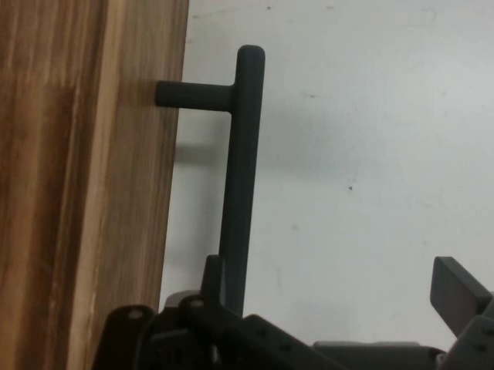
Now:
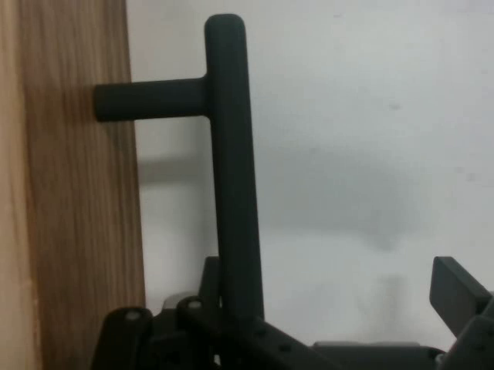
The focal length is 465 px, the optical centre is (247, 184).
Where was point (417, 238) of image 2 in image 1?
out of view
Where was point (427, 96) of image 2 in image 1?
out of view
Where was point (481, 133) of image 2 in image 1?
out of view
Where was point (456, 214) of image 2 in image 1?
out of view
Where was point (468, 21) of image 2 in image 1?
out of view
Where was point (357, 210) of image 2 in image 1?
out of view
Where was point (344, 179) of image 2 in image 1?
out of view
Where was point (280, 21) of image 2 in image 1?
out of view
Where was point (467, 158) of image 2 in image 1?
out of view
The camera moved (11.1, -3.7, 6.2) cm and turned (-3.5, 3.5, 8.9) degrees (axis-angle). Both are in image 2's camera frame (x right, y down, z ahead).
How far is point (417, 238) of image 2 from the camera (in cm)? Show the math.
Same point in image 1: out of view, so can't triangulate
Depth by eye ≈ 23.5 cm
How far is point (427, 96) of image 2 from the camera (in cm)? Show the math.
Same point in image 1: out of view, so can't triangulate
Depth by eye ≈ 23.7 cm
